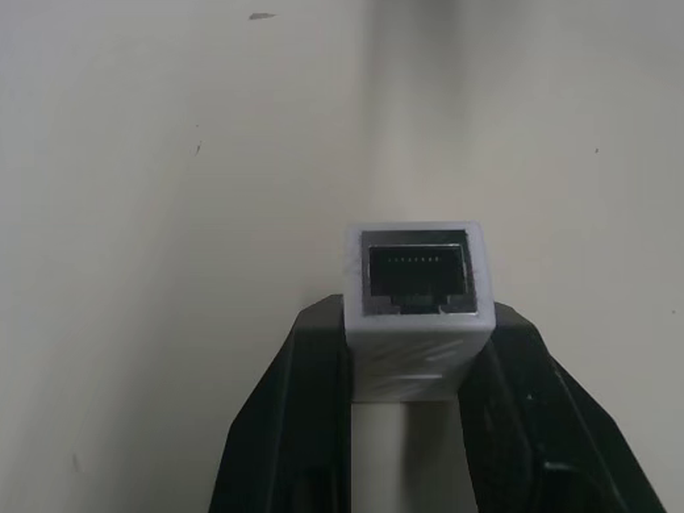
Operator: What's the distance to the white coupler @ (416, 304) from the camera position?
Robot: 7.1 cm.
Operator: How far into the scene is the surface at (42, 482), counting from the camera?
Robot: 8.8 cm.
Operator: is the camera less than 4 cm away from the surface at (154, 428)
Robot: No.
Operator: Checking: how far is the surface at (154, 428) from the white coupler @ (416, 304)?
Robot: 5.4 cm.
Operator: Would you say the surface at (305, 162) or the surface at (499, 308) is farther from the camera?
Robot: The surface at (305, 162).
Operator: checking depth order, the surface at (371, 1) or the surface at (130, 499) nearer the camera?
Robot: The surface at (130, 499).
